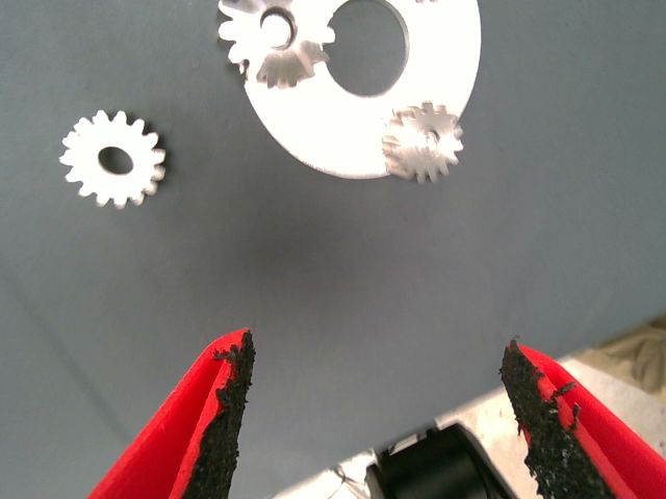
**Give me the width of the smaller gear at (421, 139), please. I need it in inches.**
1.6in

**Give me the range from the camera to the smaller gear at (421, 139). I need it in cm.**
22.0cm

